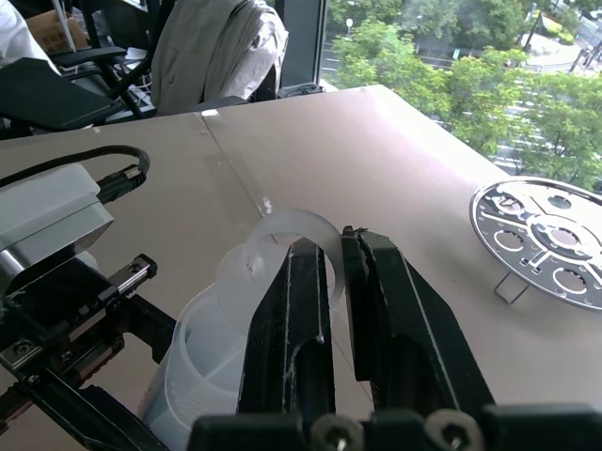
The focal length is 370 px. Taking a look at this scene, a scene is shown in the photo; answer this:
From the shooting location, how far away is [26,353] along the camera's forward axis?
0.467 feet

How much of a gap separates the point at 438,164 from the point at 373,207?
0.598 ft

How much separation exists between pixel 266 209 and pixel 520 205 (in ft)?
1.050

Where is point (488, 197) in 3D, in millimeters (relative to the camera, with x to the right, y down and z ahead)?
(233, -31, 448)

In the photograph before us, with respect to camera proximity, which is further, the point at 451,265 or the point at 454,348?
the point at 451,265

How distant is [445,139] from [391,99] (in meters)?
0.180

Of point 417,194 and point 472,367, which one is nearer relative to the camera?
point 472,367

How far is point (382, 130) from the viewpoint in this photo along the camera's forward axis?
0.706m

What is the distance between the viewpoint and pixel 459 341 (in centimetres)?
6.3

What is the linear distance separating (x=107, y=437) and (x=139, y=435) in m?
0.011

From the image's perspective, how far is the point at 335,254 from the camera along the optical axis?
9.3 cm

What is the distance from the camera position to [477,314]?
395mm

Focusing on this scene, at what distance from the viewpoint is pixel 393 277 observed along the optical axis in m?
0.072

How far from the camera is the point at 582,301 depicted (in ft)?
1.170

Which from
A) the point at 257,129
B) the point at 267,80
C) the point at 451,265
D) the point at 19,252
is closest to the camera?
the point at 19,252

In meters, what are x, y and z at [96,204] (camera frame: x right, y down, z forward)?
(-0.075, -0.007, 0.139)

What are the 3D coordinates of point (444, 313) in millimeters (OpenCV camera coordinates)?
(27, 16, 67)

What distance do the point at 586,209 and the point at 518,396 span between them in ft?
0.878

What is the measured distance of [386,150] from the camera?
64.6cm

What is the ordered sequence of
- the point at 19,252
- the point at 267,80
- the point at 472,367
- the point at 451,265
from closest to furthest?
the point at 472,367 < the point at 19,252 < the point at 451,265 < the point at 267,80

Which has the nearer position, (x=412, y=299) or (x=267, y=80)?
(x=412, y=299)

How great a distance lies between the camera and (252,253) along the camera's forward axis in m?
0.120

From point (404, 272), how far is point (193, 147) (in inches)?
22.78
